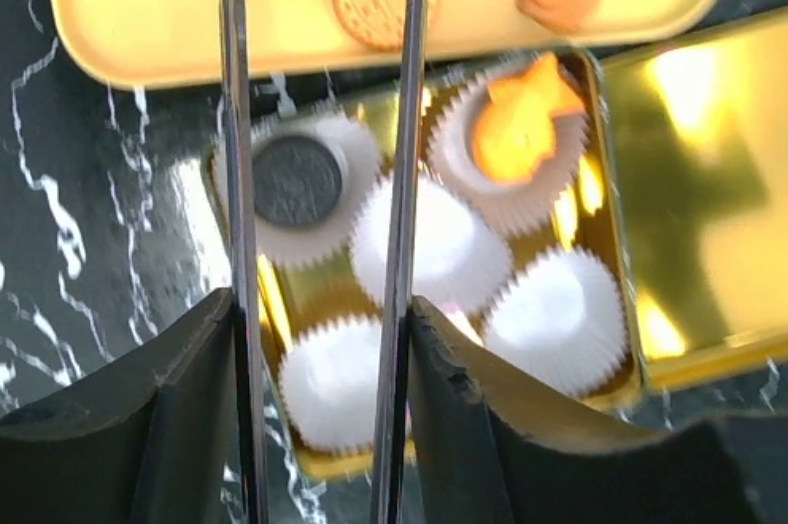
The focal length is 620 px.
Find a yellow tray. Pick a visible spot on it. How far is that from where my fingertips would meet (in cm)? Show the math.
Where the fingertips would meet: pixel (323, 310), depth ≈ 14.9 cm
Yellow tray: pixel (726, 116), depth ≈ 30.6 cm
Forward = object depth - fingertip depth = 30.6 - 14.9 = 15.7 cm
Right of the fingertips ≈ 19.9 cm
Down from the fingertips ≈ -7.6 cm
Distance = √(forward² + right² + down²) = √(15.7² + 19.9² + (-7.6)²) = 26.5 cm
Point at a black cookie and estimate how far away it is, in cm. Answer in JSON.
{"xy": [299, 175], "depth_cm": 29.0}
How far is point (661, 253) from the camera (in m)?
0.322
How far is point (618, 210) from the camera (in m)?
0.268
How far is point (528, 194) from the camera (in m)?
0.285
